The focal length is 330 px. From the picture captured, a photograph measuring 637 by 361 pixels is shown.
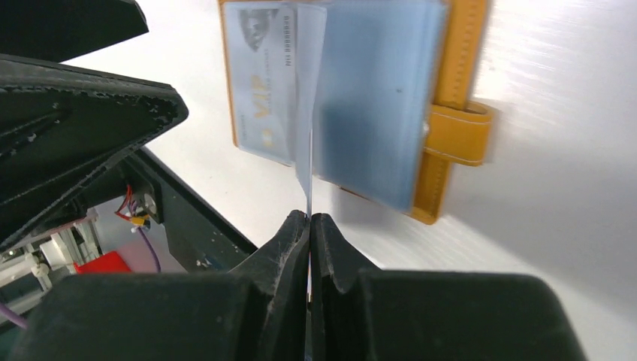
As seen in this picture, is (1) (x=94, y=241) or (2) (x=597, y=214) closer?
(2) (x=597, y=214)

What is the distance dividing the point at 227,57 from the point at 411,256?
0.561 ft

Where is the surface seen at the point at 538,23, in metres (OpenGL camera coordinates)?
(0.078, 0.055, -0.113)

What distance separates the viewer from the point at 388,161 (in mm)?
155

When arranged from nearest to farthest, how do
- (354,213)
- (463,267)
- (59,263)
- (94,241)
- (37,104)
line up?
(37,104) < (463,267) < (354,213) < (94,241) < (59,263)

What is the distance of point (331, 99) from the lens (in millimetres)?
167

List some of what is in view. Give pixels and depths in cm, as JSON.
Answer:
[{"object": "pale grey-white flat plastic card", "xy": [263, 83], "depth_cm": 19.9}, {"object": "open orange-tan leather-like wallet", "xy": [463, 68], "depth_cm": 13.1}]

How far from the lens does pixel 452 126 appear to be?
0.137m

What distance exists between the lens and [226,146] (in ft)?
0.897

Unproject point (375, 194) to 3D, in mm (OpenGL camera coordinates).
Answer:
(31, -8, -168)

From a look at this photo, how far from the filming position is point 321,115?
0.573ft

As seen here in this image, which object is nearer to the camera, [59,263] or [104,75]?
[104,75]

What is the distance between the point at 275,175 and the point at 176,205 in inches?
8.19

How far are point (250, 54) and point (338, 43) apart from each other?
0.222ft

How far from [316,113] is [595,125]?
0.387 ft

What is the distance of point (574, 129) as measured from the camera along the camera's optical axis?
117 mm

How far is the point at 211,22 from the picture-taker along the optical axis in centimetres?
22.8

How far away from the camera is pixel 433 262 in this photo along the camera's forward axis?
0.584ft
